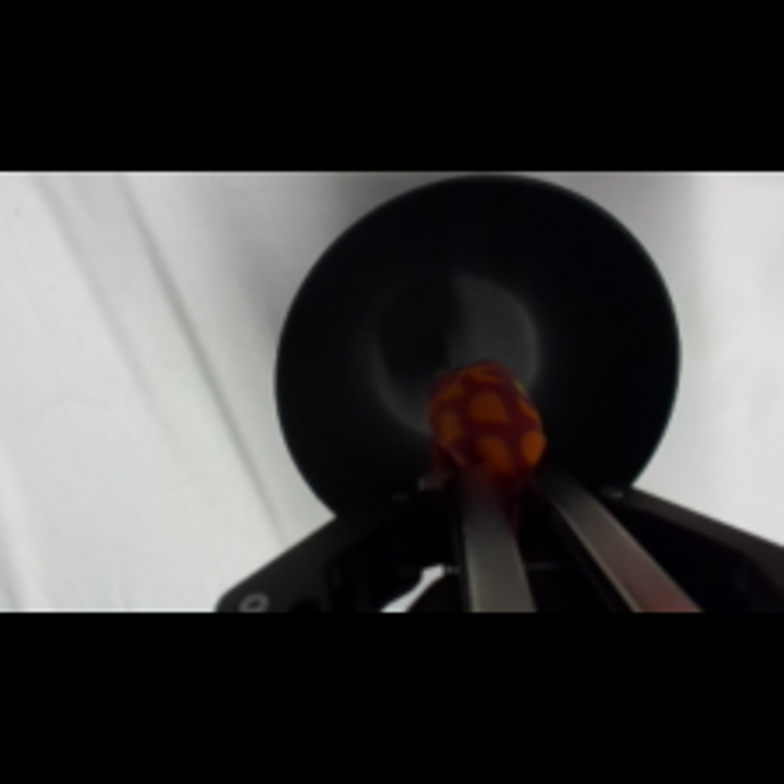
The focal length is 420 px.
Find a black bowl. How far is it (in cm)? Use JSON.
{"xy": [533, 278], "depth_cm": 22.1}
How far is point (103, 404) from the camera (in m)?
0.249
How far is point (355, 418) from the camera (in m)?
0.238
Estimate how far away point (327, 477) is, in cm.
20.4
